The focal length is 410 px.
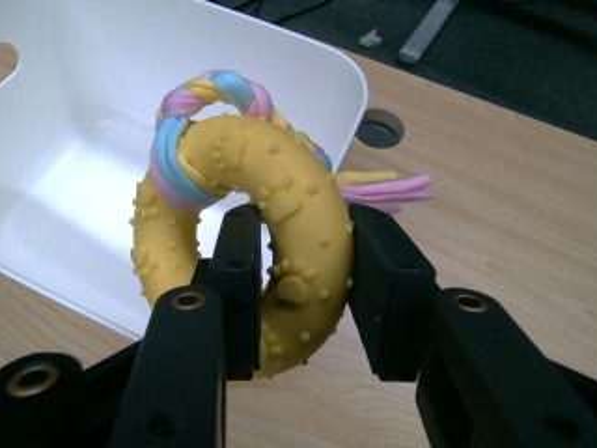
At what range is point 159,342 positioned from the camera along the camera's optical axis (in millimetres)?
61

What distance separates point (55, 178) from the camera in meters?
0.334

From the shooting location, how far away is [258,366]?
0.270 ft

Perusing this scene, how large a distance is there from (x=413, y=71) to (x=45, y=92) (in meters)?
1.245

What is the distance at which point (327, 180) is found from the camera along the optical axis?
0.310 feet

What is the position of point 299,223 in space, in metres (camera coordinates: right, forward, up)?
(0.000, 0.091, 0.000)

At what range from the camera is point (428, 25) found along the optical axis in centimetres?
140.0

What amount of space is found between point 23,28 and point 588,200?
0.471 metres

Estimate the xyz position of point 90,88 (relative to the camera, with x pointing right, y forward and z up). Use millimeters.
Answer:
(-179, 335, 116)

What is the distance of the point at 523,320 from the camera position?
0.313m

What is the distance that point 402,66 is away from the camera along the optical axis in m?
1.358

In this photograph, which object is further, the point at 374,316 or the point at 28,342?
the point at 28,342

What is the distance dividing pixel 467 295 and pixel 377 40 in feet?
4.870

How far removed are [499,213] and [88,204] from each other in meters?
0.347

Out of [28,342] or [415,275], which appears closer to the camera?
[415,275]

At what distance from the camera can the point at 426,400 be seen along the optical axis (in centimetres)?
7.8

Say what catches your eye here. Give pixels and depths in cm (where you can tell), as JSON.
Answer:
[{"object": "yellow ring toy", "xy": [312, 236]}, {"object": "white tub", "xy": [109, 140], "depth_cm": 35.4}]

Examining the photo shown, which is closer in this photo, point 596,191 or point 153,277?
point 153,277
